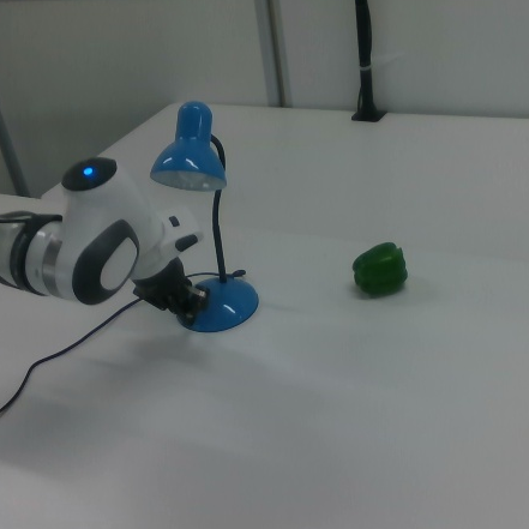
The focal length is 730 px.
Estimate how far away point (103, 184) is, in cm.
87.2
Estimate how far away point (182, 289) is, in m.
1.062
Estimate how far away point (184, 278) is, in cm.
106.0
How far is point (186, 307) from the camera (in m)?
1.124
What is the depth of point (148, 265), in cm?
98.3
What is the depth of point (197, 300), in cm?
107.6
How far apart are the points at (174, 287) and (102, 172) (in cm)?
22.8
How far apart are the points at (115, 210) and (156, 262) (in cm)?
11.8
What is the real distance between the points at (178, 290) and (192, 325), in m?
0.110
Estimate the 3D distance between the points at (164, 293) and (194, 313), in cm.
8.4
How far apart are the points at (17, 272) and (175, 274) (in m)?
0.224
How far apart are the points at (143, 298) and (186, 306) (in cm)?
6.7
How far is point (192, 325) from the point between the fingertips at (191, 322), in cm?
1.3
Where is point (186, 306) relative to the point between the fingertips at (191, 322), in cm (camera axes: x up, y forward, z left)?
2.8, -4.4, 0.2
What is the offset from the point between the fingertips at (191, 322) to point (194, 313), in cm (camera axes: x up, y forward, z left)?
1.7, -5.9, -1.3
